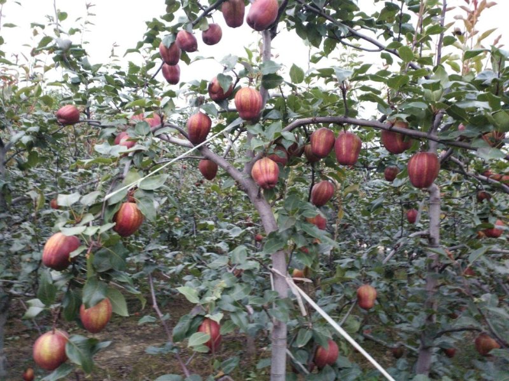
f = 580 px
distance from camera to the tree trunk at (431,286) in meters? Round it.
Approximately 1.9 m.
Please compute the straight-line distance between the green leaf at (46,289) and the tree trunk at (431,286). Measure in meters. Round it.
Around 1.3 m, point to point.
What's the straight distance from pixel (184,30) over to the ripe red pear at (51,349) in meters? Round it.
About 0.9 m.
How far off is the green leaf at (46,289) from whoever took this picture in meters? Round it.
The camera is 1.1 m from the green leaf at (46,289).
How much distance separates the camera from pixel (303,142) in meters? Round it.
Looks like 1.6 m.
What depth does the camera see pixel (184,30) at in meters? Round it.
Close to 1.5 m.
